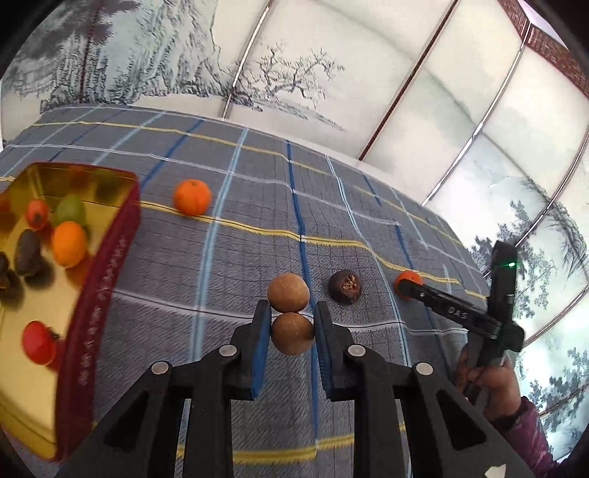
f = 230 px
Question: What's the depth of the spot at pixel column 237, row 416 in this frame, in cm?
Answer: Around 11.9 cm.

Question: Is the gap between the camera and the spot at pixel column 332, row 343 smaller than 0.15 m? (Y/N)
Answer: Y

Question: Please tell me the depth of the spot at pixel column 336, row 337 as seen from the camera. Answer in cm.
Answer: I'd estimate 8.6 cm.

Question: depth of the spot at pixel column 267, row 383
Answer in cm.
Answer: Close to 14.4 cm.

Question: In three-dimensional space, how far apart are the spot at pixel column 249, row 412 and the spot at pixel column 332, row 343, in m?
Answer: 0.097 m

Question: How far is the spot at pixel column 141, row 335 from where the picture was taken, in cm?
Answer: Looks like 12.9 cm.

